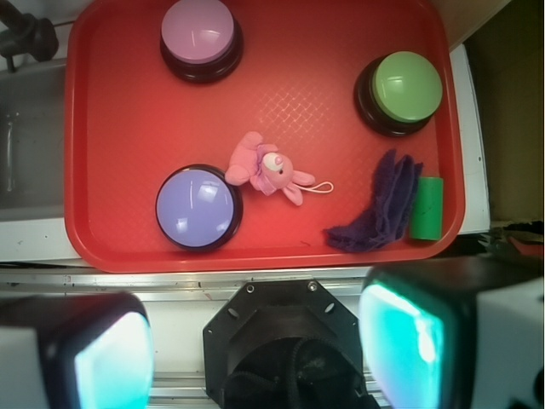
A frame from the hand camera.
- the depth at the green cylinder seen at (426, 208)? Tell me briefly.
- 0.266 m or so.
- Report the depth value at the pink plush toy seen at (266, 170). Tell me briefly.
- Around 0.258 m.
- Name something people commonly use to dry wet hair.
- A hair dryer or towel.
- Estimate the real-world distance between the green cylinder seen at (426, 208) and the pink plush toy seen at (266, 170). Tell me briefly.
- 0.159 m or so.
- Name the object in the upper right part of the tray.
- It is a round push button with a green top and a black base.
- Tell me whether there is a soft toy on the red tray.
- Yes, a soft toy is lying on the tray.
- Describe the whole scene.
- A red tray sits beside a grey sink and holds three round buttons with pink, green and purple tops, along with a pink plush toy, a dark purple cloth and a green block-like object. Black gripper parts with two glowing blue-green pads are visible at the bottom of the picture.
